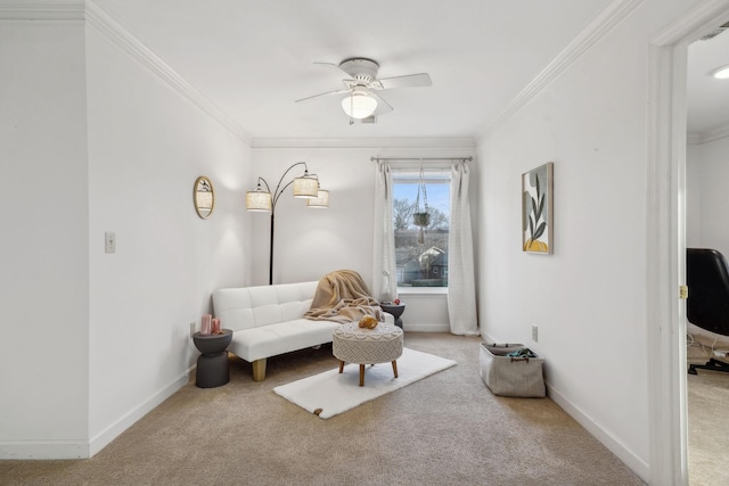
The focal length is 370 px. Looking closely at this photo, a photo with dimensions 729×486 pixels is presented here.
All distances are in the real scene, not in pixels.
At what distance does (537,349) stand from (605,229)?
1328mm

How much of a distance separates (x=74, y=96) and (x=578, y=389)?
3605mm

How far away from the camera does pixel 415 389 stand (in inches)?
119

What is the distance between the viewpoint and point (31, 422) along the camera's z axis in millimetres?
2070

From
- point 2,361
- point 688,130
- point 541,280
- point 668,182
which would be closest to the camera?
point 668,182

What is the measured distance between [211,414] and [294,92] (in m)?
2.70

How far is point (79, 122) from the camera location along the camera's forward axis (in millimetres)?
2072

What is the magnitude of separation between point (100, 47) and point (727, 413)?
472 cm

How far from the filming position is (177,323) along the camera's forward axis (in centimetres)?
304

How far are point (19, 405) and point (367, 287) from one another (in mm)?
3360

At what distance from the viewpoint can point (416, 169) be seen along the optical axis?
491 cm

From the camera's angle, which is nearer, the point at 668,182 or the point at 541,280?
the point at 668,182

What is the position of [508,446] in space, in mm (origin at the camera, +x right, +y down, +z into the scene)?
(860, 1217, 2188)

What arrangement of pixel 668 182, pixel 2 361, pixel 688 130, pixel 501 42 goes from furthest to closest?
pixel 688 130 → pixel 501 42 → pixel 2 361 → pixel 668 182

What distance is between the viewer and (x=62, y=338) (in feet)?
6.78

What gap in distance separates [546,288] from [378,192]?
2.47 m

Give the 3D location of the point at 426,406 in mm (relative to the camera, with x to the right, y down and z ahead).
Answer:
(461, 1217, 2719)

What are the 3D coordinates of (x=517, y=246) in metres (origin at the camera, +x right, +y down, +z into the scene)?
(1.46, 0.03, 3.49)

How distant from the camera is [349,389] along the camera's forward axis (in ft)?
9.81

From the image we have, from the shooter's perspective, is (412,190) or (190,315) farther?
(412,190)

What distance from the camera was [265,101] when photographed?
3.51 m

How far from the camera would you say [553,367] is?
2.82 meters

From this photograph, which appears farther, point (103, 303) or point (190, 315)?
point (190, 315)
